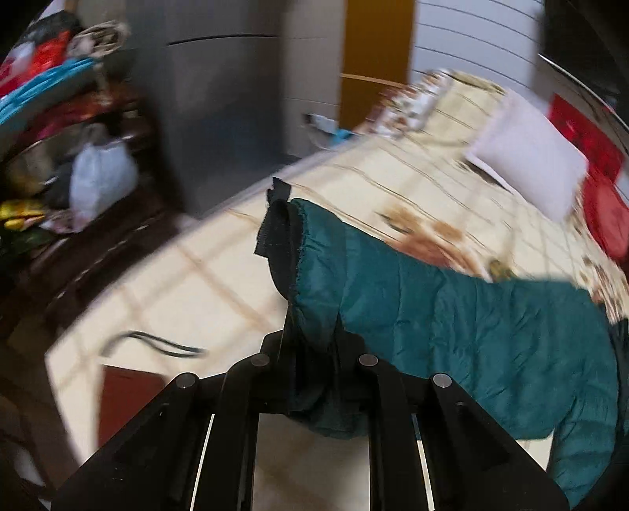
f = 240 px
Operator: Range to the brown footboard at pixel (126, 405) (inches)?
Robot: 4.8
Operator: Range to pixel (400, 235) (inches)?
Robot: 11.6
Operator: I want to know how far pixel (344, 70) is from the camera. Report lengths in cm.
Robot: 84.2
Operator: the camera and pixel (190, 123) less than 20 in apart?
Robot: No
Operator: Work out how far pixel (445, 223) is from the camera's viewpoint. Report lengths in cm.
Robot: 32.0
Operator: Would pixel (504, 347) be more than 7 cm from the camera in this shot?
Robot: Yes
